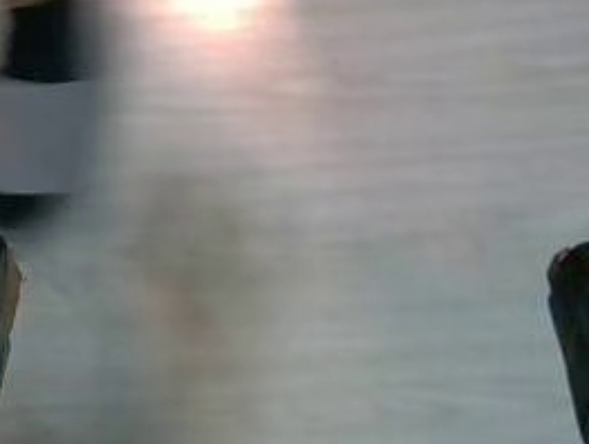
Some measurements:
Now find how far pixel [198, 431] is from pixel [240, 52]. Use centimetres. 30.1 cm or so.
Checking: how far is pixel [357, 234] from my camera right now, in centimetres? 69.5 cm.
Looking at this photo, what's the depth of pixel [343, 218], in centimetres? Depth: 69.9 cm.
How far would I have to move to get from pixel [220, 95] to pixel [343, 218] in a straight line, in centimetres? They're about 14.1 cm apart.
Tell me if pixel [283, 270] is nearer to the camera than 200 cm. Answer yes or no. Yes
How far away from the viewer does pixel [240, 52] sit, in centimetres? Its depth is about 73.8 cm.
